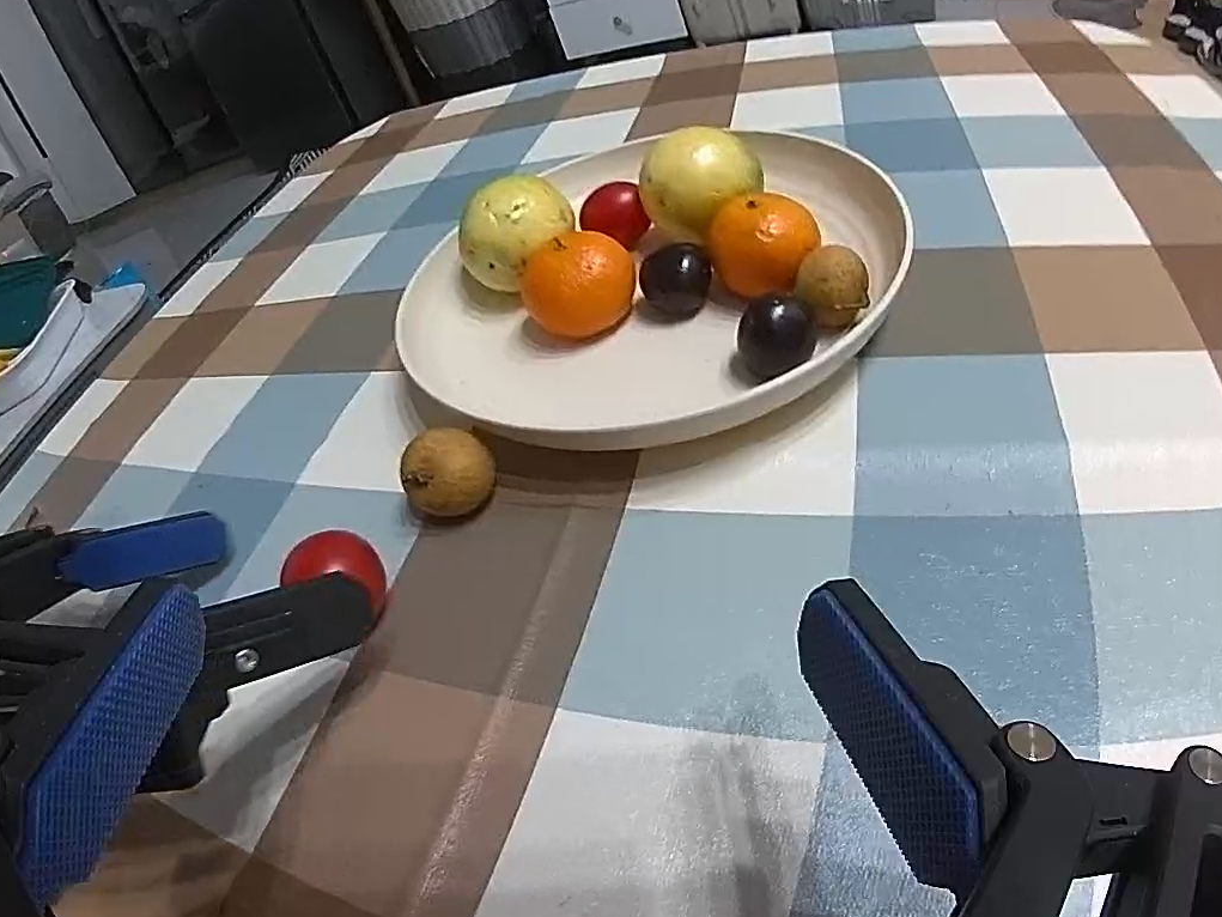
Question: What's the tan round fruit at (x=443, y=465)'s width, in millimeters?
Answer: 29 mm

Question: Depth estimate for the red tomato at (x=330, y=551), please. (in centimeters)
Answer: 20.0 cm

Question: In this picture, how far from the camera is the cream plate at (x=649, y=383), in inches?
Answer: 9.6 in

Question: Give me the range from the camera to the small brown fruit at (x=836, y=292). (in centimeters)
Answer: 21.5 cm

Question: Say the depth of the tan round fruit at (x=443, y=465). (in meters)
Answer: 0.218 m

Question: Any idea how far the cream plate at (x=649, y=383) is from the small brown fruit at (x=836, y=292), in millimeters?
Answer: 70 mm

